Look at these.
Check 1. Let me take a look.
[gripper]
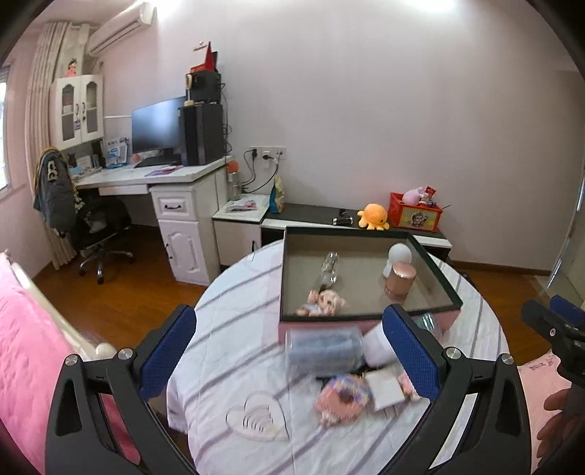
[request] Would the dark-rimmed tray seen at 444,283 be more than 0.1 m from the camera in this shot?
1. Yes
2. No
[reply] 1
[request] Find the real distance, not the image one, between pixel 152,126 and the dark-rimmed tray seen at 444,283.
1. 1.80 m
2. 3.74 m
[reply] 1
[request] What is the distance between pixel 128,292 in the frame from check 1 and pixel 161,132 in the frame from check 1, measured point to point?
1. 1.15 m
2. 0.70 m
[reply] 1
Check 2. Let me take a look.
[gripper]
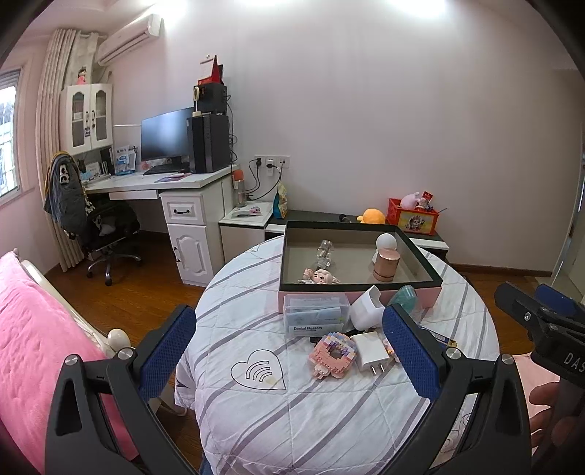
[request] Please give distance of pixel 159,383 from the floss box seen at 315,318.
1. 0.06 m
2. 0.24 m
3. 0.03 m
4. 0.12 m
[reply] 2
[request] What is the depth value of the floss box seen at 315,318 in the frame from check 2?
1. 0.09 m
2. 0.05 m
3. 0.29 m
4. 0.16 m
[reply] 3
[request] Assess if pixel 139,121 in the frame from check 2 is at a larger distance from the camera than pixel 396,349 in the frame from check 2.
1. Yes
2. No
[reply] 1
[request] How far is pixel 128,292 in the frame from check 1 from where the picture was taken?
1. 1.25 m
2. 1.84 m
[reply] 1
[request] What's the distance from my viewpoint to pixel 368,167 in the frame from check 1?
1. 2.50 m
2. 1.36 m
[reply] 2
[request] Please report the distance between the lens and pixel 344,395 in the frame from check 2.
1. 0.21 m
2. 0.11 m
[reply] 1
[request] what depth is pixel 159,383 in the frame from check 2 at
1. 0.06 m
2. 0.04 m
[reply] 1
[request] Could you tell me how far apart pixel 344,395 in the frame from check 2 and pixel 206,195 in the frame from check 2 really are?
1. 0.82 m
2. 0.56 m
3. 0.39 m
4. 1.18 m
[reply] 4
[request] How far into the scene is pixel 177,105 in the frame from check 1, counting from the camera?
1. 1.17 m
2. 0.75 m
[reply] 1
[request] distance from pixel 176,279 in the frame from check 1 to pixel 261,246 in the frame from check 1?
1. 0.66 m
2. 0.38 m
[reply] 1
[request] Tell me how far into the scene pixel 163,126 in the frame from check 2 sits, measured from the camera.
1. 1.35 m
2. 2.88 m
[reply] 1
